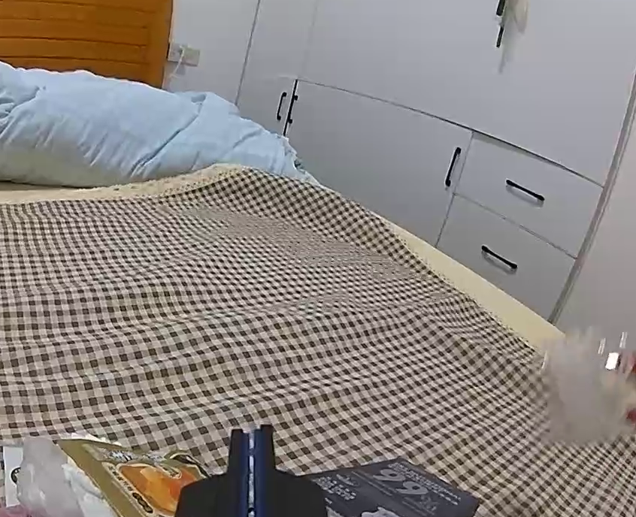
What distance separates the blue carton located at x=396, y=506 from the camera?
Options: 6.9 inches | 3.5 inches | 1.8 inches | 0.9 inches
6.9 inches
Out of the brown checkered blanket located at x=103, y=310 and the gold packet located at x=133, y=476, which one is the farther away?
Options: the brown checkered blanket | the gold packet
the brown checkered blanket
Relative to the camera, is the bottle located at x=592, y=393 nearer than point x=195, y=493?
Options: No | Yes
No
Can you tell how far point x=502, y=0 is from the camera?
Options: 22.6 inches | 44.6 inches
44.6 inches
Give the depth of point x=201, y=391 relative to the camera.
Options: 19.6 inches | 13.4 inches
13.4 inches
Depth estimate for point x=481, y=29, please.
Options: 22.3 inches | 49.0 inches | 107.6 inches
49.0 inches
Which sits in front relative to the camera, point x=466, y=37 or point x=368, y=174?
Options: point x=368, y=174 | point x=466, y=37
point x=466, y=37
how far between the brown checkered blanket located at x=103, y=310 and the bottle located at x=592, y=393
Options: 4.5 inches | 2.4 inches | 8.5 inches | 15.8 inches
15.8 inches
